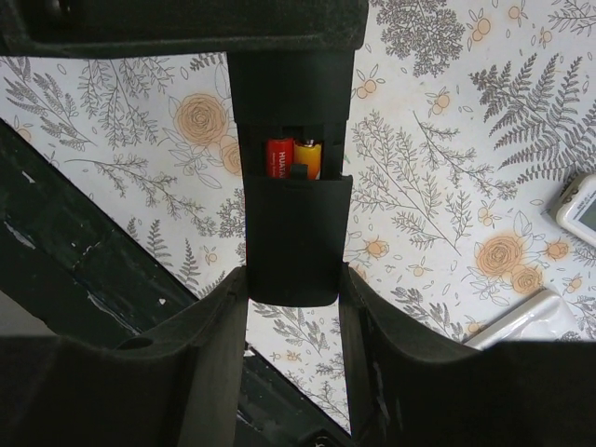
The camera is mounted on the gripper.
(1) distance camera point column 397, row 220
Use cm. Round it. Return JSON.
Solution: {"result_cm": 32}
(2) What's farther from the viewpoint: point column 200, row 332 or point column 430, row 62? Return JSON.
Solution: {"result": "point column 430, row 62"}
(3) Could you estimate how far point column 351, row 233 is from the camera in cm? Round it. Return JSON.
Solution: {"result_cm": 32}
